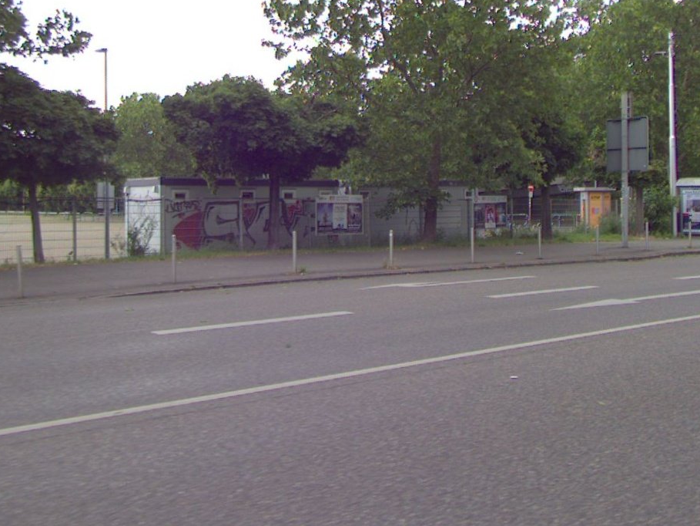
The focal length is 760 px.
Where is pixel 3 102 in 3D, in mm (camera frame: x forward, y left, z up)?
(15288, 7425, 3259)

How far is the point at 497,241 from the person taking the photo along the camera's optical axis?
25370 mm

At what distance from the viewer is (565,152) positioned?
93.6 ft

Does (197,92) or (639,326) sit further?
(197,92)

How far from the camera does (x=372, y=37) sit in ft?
91.7

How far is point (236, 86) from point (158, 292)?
773 centimetres

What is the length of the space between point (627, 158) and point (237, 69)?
599 inches

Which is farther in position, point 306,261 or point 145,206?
point 145,206

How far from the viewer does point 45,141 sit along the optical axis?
51.8ft

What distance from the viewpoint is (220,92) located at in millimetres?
18003

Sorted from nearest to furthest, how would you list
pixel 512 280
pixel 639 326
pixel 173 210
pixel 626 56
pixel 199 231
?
pixel 639 326
pixel 512 280
pixel 199 231
pixel 173 210
pixel 626 56

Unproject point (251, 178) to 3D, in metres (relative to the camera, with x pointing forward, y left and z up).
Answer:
(24.91, 3.30, 2.70)

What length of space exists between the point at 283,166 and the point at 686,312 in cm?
1330

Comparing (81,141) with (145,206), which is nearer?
(81,141)

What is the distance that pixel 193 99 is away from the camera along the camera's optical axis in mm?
19148

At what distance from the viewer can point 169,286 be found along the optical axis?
44.6 ft

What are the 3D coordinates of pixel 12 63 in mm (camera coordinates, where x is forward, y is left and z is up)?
(16802, 7970, 4489)

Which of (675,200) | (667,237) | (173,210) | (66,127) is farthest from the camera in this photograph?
(675,200)

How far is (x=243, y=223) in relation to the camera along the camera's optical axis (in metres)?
21.6

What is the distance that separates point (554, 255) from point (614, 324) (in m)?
13.1

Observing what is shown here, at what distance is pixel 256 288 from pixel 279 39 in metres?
13.8

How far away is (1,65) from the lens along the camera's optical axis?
55.3ft

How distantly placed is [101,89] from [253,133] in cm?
503
